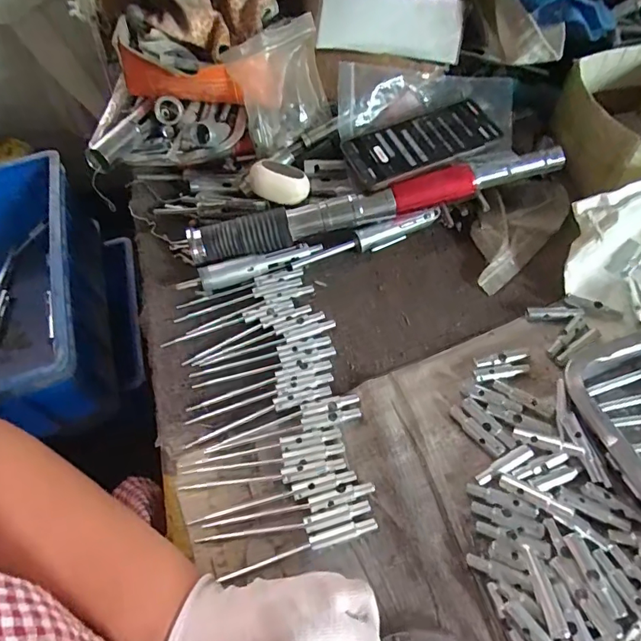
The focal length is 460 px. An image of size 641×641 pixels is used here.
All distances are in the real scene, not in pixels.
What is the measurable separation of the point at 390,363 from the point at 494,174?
233 millimetres

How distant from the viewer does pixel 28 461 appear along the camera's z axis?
0.313m

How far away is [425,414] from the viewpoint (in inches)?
15.56

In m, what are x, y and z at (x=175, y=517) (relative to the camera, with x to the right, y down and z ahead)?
(-0.110, 0.148, 0.351)

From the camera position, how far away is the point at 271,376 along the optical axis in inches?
16.18

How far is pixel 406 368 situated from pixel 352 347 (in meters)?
0.053

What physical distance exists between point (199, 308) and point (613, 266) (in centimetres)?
41.7

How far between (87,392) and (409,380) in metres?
0.371

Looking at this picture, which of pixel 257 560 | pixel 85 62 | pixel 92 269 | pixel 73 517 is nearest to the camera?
pixel 73 517

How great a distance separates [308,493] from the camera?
0.352m

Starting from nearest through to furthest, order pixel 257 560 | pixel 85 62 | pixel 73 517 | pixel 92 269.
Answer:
1. pixel 73 517
2. pixel 257 560
3. pixel 92 269
4. pixel 85 62

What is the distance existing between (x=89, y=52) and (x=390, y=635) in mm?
1000

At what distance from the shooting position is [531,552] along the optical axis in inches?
12.86

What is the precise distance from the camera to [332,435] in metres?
0.379

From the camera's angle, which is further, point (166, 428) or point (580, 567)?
point (166, 428)

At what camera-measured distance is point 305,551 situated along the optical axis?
334 mm

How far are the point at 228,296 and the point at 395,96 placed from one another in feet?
0.966

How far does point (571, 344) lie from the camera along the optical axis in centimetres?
42.1

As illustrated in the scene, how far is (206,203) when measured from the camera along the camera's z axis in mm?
505

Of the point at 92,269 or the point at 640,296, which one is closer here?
the point at 640,296

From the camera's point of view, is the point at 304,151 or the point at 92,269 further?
the point at 92,269

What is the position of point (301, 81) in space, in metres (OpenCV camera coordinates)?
(-0.021, -0.268, 0.516)

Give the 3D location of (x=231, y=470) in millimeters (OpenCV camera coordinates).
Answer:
(-70, 119, 367)
